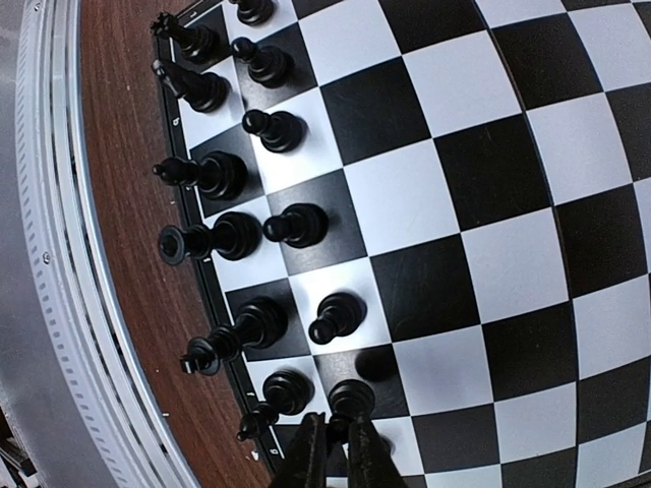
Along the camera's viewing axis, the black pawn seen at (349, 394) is 10 cm out.
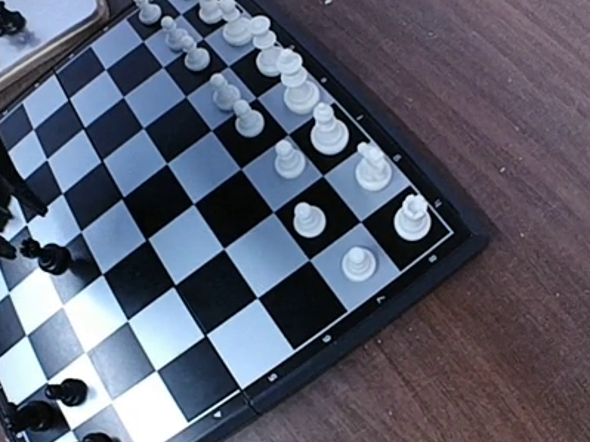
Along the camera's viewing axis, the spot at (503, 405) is 22 cm out.
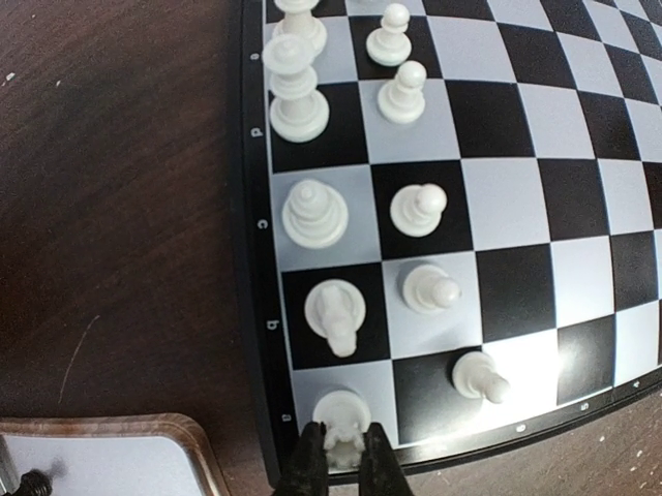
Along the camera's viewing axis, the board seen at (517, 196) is 11 cm out.
